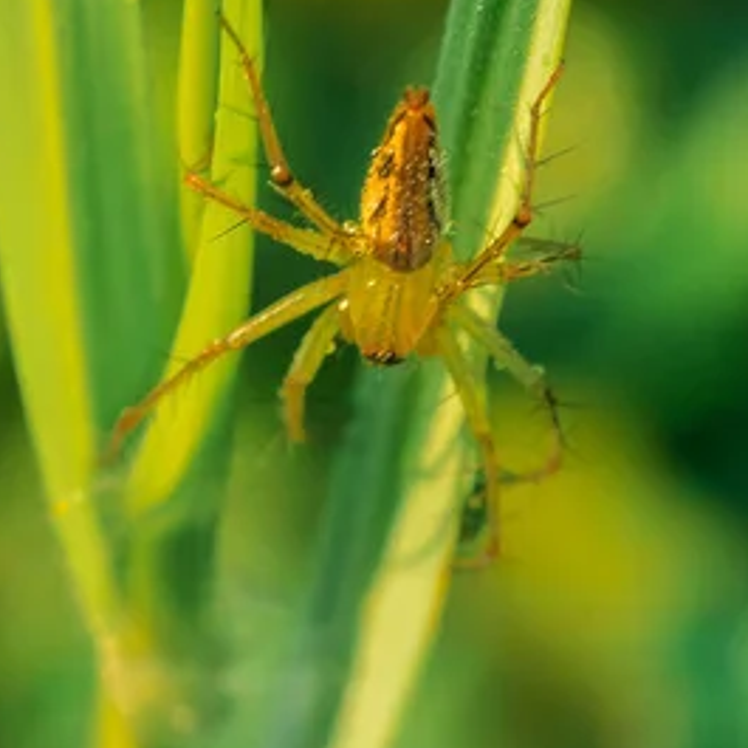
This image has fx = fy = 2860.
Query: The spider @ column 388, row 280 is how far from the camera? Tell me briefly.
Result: Depth: 95 millimeters.
